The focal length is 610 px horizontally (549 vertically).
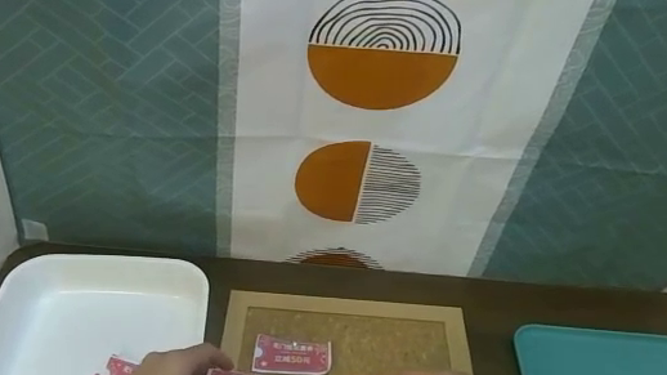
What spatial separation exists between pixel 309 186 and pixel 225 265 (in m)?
0.227

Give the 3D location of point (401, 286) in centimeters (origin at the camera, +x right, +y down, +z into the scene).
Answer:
(9.4, 15.4, 86.2)

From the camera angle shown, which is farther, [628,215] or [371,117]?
[628,215]

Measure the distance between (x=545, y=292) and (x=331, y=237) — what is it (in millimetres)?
307

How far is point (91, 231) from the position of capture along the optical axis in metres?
0.820

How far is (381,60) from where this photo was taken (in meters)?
0.629

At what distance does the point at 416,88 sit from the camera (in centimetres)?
65.2

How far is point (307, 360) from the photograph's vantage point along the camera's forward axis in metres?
0.716

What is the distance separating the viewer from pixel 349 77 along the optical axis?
64.1 cm

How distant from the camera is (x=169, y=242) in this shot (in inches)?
32.90

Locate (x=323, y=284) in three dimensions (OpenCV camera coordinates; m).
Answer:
(-0.016, 0.154, 0.877)

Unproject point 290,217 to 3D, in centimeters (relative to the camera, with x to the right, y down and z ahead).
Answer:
(-5.6, 4.3, 78.5)

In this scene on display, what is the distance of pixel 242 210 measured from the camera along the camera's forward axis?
30.55 inches

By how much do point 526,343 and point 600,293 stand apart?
0.167 metres

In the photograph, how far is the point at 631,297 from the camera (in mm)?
861

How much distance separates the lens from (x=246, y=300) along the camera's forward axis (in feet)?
2.533

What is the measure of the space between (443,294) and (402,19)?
426 mm

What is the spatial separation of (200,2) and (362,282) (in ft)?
1.657

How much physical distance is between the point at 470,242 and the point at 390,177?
0.160 metres
